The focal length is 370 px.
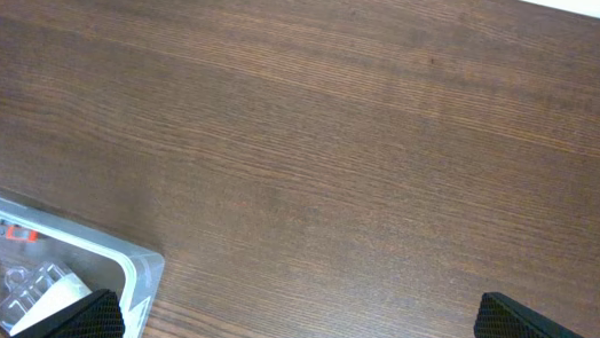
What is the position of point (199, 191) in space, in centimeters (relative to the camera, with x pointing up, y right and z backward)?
(-2.3, -10.0, -37.1)

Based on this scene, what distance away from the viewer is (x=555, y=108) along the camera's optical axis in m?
0.38

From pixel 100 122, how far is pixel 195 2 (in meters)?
0.16

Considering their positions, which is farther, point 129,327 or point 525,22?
point 525,22

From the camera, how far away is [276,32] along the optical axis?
392 mm

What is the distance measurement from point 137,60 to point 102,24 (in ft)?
0.19

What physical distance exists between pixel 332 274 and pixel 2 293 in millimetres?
324

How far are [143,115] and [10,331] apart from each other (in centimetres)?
22.6

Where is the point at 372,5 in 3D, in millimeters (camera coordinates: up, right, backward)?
(174, 77, -396)

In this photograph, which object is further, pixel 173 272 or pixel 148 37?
pixel 148 37

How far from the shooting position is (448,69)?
38.8 centimetres

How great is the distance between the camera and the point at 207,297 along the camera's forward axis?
14.09 inches

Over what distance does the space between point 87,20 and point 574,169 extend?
0.53 meters

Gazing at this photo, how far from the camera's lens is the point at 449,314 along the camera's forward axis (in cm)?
35.8

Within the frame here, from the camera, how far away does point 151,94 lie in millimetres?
383

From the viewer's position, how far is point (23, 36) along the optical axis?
39.0 cm

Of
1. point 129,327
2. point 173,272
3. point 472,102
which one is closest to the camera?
point 129,327

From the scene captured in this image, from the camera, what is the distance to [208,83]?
38.5 cm

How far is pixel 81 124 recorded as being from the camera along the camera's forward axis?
37.8cm

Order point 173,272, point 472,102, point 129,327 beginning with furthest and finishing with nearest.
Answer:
point 472,102 > point 173,272 > point 129,327

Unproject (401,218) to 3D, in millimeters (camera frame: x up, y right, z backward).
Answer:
(-49, 100, -369)

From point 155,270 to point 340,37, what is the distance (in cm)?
29.5

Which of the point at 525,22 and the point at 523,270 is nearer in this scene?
the point at 523,270
